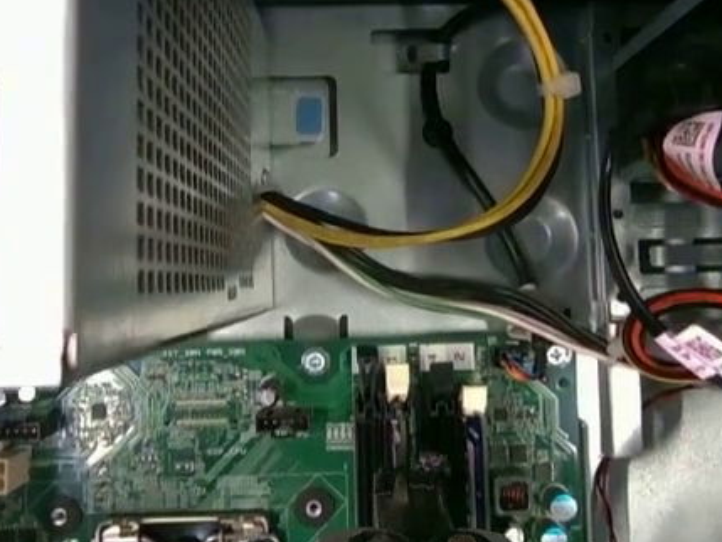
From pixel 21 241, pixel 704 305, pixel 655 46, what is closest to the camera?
pixel 21 241

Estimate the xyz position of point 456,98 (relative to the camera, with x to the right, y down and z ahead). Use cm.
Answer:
(3.1, -5.6, 21.4)

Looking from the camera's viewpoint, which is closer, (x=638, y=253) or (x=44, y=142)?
(x=44, y=142)

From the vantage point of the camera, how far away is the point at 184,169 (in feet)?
0.339

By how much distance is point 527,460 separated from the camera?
201mm

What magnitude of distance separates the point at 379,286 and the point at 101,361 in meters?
0.130

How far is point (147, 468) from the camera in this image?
0.201m

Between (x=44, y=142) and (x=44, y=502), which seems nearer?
(x=44, y=142)

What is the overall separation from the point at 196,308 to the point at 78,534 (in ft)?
0.422

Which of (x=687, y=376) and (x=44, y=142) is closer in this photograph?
(x=44, y=142)

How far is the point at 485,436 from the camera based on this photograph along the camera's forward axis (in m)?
0.201

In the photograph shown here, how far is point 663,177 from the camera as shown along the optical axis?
0.159m

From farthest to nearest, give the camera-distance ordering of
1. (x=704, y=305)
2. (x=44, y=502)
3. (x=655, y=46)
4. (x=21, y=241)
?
(x=44, y=502), (x=655, y=46), (x=704, y=305), (x=21, y=241)

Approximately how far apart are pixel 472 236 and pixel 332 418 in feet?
0.236

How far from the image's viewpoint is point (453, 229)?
0.540 ft

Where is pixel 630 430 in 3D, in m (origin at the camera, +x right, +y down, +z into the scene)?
(0.083, 0.049, 0.208)

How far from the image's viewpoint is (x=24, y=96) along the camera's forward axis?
2.38 inches

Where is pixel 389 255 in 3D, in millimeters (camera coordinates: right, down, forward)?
(9, -5, 209)

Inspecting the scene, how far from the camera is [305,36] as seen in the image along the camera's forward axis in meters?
0.214

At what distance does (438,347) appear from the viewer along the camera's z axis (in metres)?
0.203

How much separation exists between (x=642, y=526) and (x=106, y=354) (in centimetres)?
20.1

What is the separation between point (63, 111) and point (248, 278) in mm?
103

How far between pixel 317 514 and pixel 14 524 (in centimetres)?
8.9
